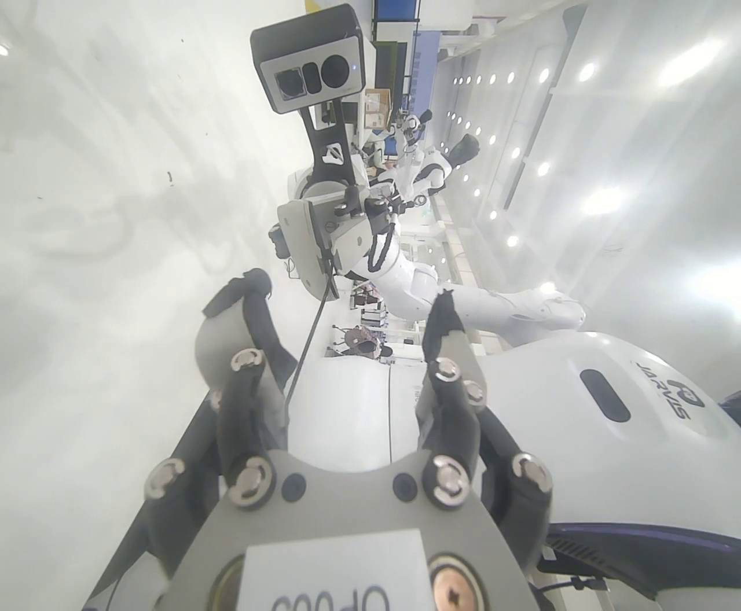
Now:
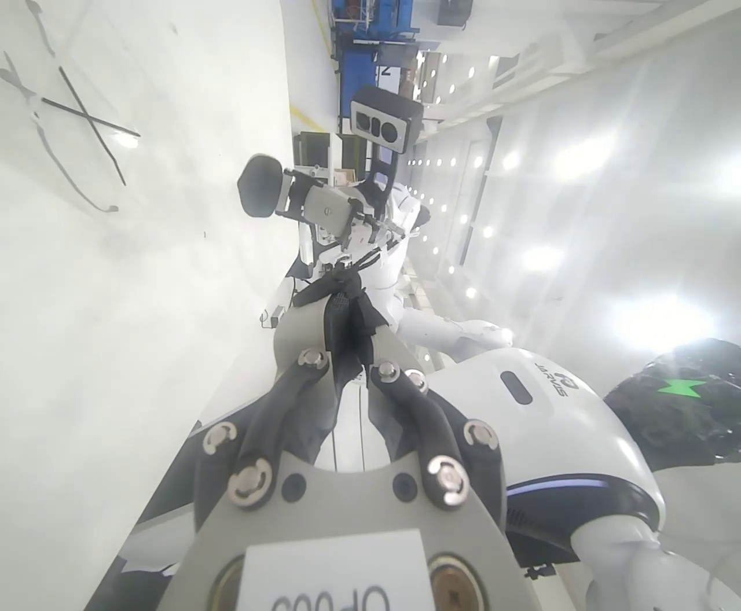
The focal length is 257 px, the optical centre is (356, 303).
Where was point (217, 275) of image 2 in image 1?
[202, 239]
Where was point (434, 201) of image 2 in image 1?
[481, 130]
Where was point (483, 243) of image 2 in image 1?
[535, 182]
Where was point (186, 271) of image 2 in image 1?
[143, 237]
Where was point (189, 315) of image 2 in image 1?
[160, 300]
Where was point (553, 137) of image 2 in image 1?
[655, 30]
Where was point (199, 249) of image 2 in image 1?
[164, 202]
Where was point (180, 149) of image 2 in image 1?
[92, 17]
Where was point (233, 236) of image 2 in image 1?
[222, 180]
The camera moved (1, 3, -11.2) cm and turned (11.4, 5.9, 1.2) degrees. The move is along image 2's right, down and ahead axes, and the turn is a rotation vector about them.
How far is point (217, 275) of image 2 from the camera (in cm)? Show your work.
In image 1: (202, 239)
Lens distortion: small
With the camera's turn undone = (202, 239) rotated by (-11.4, -5.9, -1.2) degrees = (168, 292)
Parallax in x = 168 − 217 = -49 px
Pixels from centre = 168 − 356 = -188 px
Depth = (focal length × move right − pixels from centre × move ahead) / parallax = (257 × 1 − (-188) × (-11.2)) / (-49) = (257 − 2105.6) / (-49) = -1848.6 / (-49) = 37.7 cm
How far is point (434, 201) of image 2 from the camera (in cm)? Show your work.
In image 1: (481, 130)
Lens distortion: small
With the camera's turn undone = (481, 130) rotated by (-11.4, -5.9, -1.2) degrees = (437, 199)
Parallax in x = 437 − 434 = 3 px, too small to triangulate
Depth ≈ 676.8 cm
